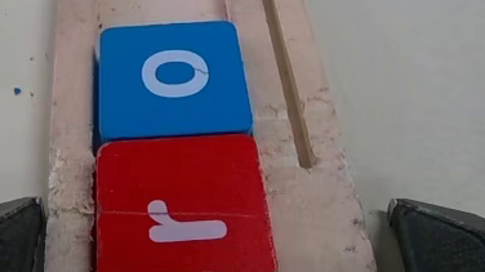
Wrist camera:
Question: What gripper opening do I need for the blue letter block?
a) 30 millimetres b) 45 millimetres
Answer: a)

